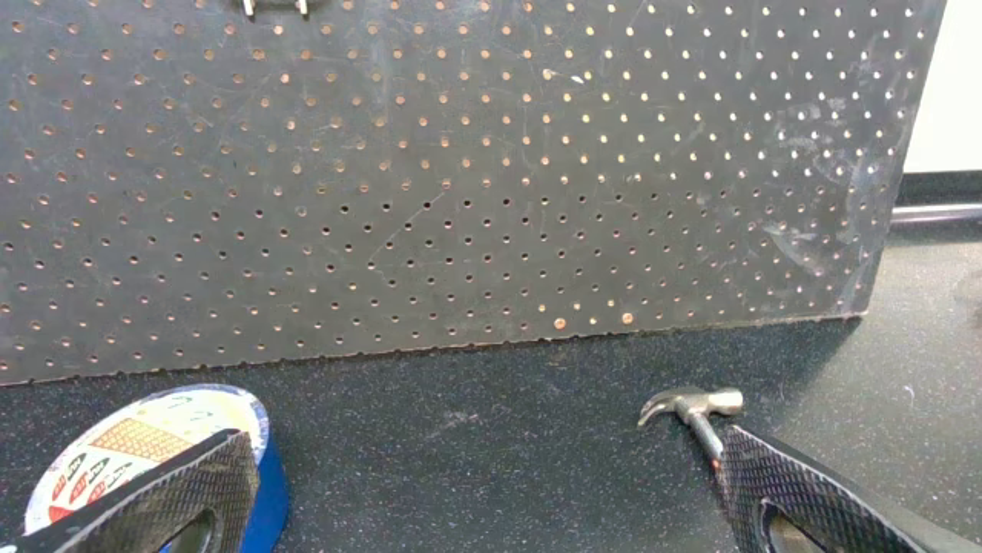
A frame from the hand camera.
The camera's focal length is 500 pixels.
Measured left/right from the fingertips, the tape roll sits 0.155 m to the left.
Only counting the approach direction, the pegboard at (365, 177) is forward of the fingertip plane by 0.226 m.
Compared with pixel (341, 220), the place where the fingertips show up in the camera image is lower.
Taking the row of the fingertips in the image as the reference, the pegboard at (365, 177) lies above it.
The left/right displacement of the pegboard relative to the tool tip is 0.079 m to the left.
